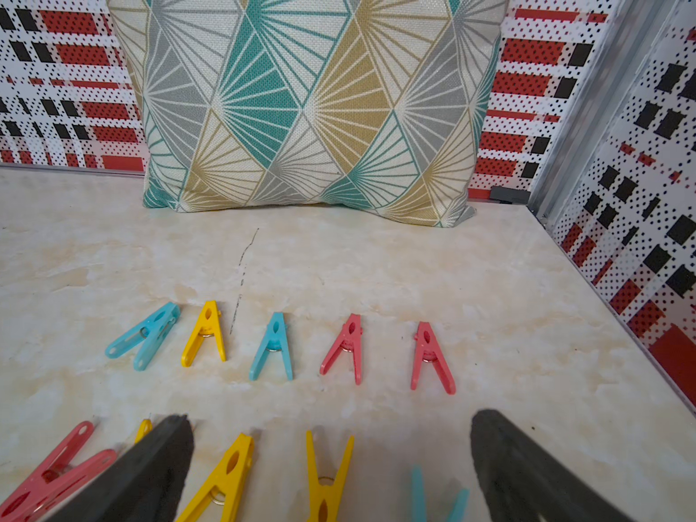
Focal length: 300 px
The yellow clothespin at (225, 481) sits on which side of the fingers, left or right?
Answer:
Left.
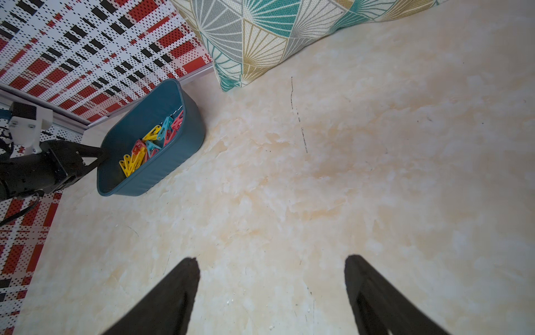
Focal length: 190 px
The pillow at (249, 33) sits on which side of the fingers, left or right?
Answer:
Left.
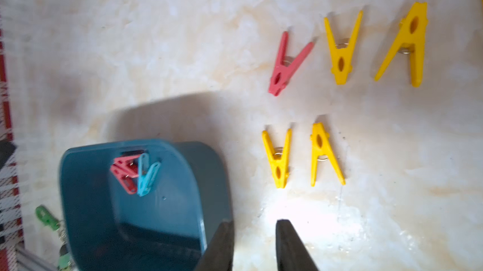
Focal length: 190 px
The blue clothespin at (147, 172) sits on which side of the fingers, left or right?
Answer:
Left.
